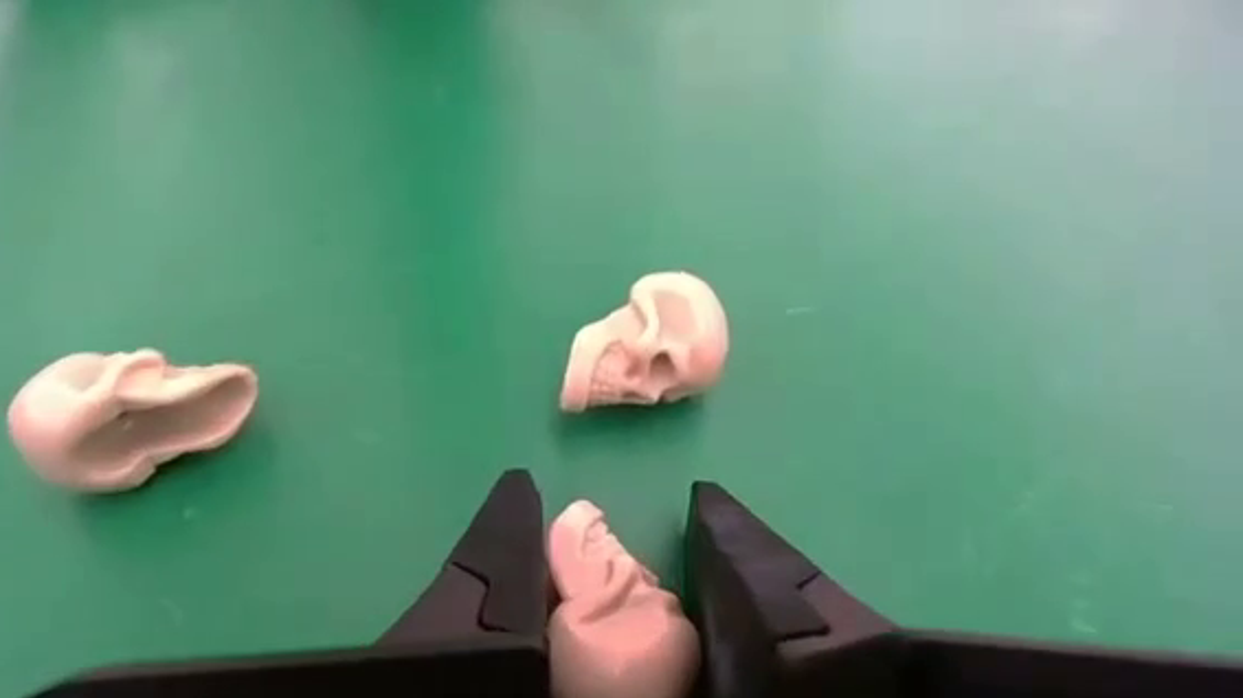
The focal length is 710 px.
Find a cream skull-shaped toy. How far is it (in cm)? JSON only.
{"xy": [113, 413], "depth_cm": 9.6}
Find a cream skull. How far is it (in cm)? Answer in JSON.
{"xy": [624, 650], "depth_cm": 7.7}
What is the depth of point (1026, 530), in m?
0.091
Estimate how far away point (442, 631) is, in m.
0.063
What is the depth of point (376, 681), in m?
0.036
